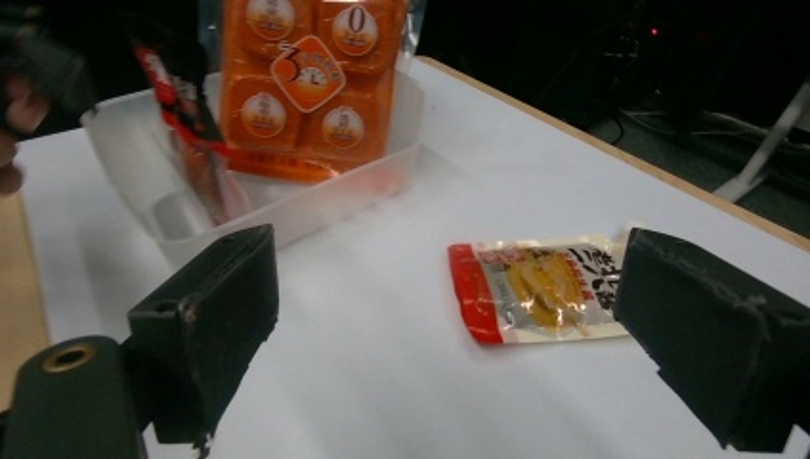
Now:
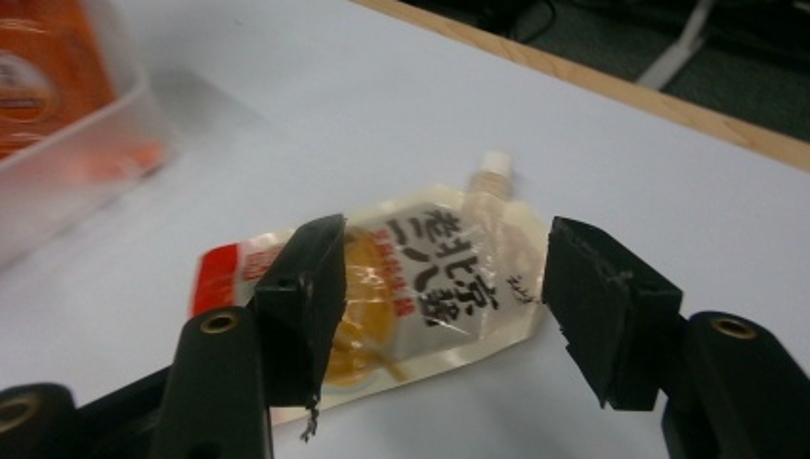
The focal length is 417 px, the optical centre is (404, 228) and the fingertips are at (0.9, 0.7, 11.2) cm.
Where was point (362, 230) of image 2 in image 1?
[553, 250]
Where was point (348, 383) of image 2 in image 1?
[554, 330]
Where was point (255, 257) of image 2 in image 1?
[483, 253]
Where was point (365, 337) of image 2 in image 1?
[566, 307]
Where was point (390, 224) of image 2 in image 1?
[571, 250]
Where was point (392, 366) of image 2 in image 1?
[580, 326]
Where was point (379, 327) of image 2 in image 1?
[574, 303]
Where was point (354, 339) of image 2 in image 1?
[559, 306]
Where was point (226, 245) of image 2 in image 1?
[463, 244]
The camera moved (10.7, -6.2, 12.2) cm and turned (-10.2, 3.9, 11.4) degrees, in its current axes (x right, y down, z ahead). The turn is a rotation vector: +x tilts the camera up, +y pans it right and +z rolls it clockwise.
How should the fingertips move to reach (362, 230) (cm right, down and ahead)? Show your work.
Match in image 1: (553, 250)
Lens distortion: small
Without the rotation = (553, 250) rotated by (10.2, -3.9, -11.4) degrees = (517, 149)
Shift in x = 517 - 362 = 155 px
Pixels from centre = 517 - 404 = 113 px
Depth = (focal length · move right - pixels from centre · move ahead) / shift = (417 · 10.7 - 113 · 12.2) / 155 = (4461.9 - 1378.6) / 155 = 3083.3 / 155 = 19.9 cm
Right of the camera = (x - centre x) · depth / focal length = (362 - 404) · 19.9 / 417 = -2.0 cm
Down from the camera = (y - centre y) · depth / focal length = (230 - 228) · 19.9 / 417 = 0.1 cm
From the fingertips = (right, down, depth) - fingertips = (-2.0, 0.1, 19.9) - (0.9, 0.7, 11.2) = (-2.9, -0.6, 8.7) cm
Between the fingers? no
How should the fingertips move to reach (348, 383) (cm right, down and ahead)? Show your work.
Match in image 1: (554, 330)
Lens distortion: small
Without the rotation = (554, 330) rotated by (10.2, -3.9, -11.4) degrees = (529, 226)
Shift in x = 529 - 348 = 181 px
Pixels from centre = 529 - 404 = 125 px
Depth = (focal length · move right - pixels from centre · move ahead) / shift = (417 · 10.7 - 125 · 12.2) / 181 = (4461.9 - 1525) / 181 = 2936.9 / 181 = 16.2 cm
Right of the camera = (x - centre x) · depth / focal length = (348 - 404) · 16.2 / 417 = -2.2 cm
Down from the camera = (y - centre y) · depth / focal length = (383 - 228) · 16.2 / 417 = 6.0 cm
From the fingertips = (right, down, depth) - fingertips = (-2.2, 6.0, 16.2) - (0.9, 0.7, 11.2) = (-3.1, 5.3, 5.0) cm
Between the fingers? no
